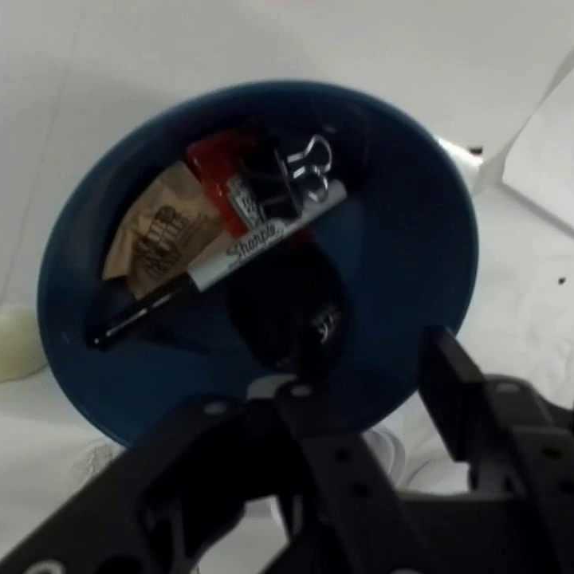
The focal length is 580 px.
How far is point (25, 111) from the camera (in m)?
0.23
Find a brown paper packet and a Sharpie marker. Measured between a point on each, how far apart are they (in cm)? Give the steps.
Brown paper packet: pixel (171, 226), depth ≈ 26.4 cm
Sharpie marker: pixel (210, 269), depth ≈ 24.9 cm
Offset across the image ≈ 2.8 cm
Depth offset = 26.4 - 24.9 = 1.5 cm
Total distance = √(offset across the image² + depth offset²) = √(2.8² + 1.5²) = 3.2 cm
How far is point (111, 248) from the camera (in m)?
0.26
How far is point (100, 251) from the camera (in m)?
0.25
